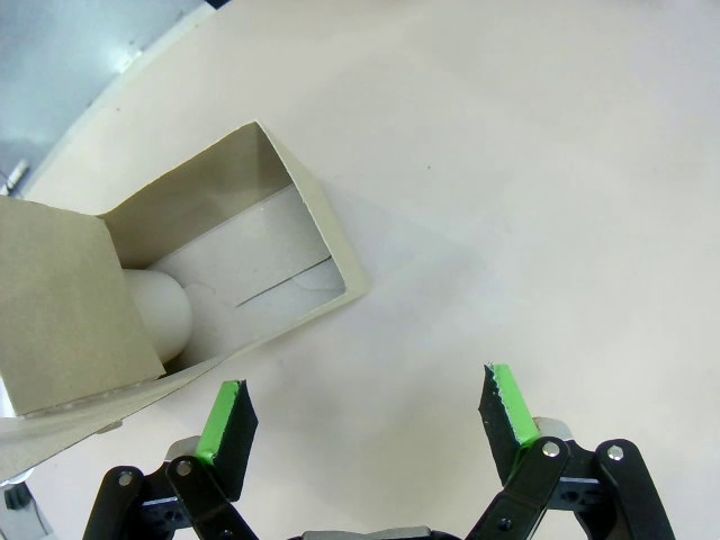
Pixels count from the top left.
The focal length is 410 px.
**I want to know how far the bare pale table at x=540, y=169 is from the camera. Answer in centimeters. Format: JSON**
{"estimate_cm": 23.2}

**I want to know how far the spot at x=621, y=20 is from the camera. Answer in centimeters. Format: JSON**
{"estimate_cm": 22.6}

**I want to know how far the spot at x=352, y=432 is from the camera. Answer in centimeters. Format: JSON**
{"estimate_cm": 23.9}

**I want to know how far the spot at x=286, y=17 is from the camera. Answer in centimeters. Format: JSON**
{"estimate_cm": 26.4}

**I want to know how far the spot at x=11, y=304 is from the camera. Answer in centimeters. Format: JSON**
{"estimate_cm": 9.5}

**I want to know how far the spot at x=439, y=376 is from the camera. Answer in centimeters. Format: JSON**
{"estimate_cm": 23.4}

